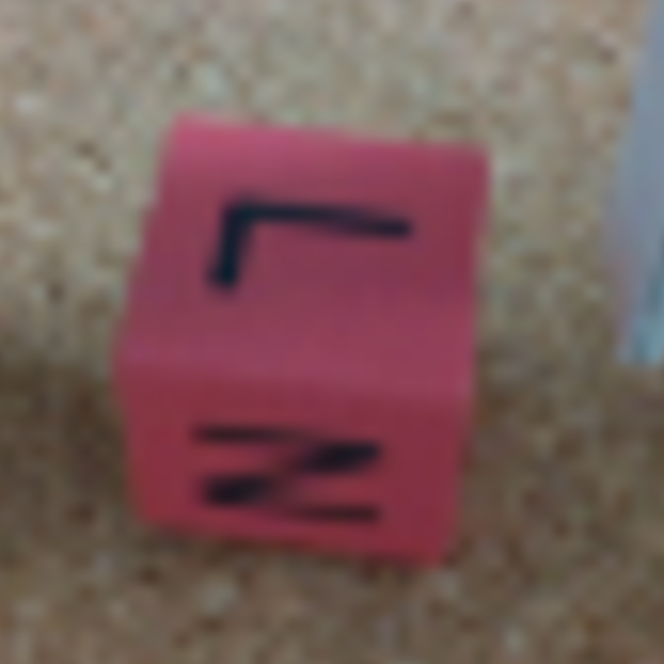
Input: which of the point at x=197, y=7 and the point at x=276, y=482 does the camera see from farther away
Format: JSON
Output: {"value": "point at x=197, y=7"}
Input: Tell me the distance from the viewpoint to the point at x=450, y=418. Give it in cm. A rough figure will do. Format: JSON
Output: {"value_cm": 16}
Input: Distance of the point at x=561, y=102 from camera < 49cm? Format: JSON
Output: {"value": true}
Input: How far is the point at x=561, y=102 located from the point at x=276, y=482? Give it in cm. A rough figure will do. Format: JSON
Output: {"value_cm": 8}
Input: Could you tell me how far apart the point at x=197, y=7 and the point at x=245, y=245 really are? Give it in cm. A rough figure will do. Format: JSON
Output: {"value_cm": 8}
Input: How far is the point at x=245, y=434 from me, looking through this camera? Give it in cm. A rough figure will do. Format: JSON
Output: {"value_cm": 17}
